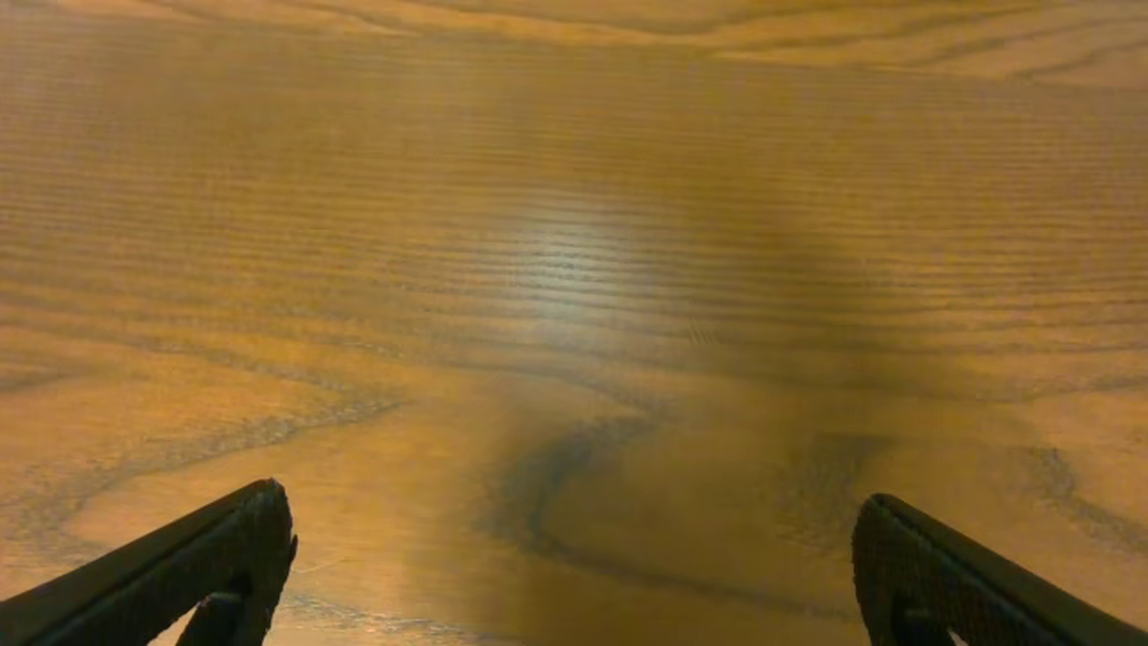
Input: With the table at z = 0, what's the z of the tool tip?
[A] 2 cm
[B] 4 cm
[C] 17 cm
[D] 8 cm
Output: D
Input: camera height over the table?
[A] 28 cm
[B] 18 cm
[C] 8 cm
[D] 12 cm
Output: B
